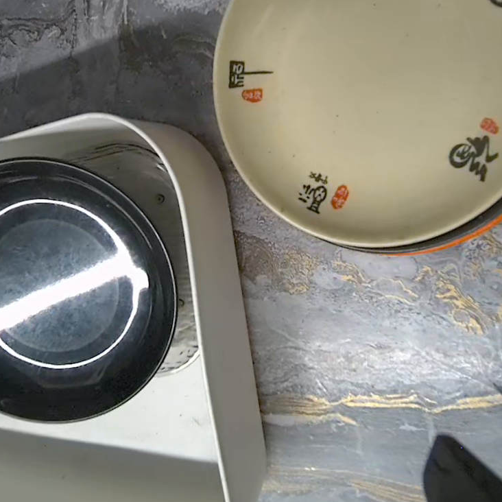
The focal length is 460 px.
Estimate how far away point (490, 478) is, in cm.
7.9
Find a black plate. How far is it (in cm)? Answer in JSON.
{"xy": [46, 326], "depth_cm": 26.5}
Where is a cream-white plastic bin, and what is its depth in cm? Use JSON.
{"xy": [115, 500], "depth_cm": 32.9}
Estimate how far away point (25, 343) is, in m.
0.270
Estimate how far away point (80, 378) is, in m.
0.267
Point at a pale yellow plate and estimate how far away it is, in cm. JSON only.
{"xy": [394, 49], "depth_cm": 22.5}
